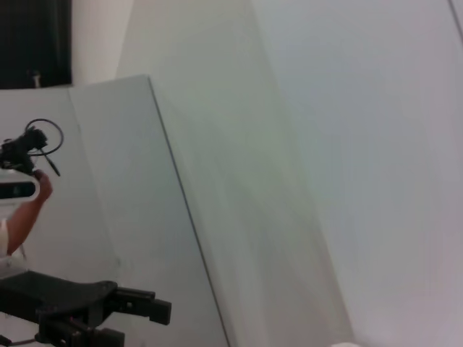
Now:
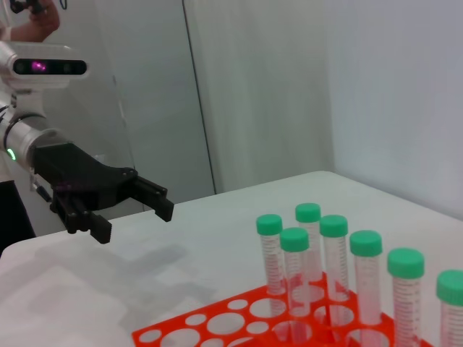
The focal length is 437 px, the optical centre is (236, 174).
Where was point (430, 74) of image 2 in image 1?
[433, 234]
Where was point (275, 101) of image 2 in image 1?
[282, 266]
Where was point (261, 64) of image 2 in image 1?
[261, 231]
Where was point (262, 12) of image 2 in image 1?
[253, 183]
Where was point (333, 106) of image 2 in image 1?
[341, 271]
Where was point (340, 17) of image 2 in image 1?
[326, 185]
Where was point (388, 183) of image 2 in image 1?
out of view
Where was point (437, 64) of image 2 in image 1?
[436, 225]
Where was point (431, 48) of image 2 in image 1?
[425, 210]
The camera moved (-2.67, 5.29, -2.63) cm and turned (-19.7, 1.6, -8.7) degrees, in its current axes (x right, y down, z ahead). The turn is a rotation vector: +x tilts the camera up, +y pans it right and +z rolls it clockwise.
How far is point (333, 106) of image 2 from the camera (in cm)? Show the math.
Match in image 1: (341, 271)
Lens distortion: small
Corrected for the turn = (341, 271) rotated by (19.7, -1.6, 8.7) degrees = (322, 133)
Shift in y = 133 - 106 = 27 px
Pixels from centre = 133 - 174 = -41 px
Depth = (focal length × move down - pixels from centre × move ahead) / shift = (437 × 5.29 - (-41) × (-2.63)) / 27 = (2311.73 - 107.83) / 27 = 2203.9 / 27 = 81.6 cm
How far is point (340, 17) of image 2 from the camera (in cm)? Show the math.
Match in image 1: (326, 185)
Lens distortion: small
Corrected for the turn = (326, 185) rotated by (19.7, -1.6, 8.7) degrees = (326, 44)
Shift in y = 44 - 17 = 27 px
Pixels from centre = 44 - 174 = -130 px
Depth = (focal length × move down - pixels from centre × move ahead) / shift = (437 × 5.29 - (-130) × (-2.63)) / 27 = (2311.73 - 341.9) / 27 = 1969.83 / 27 = 73.0 cm
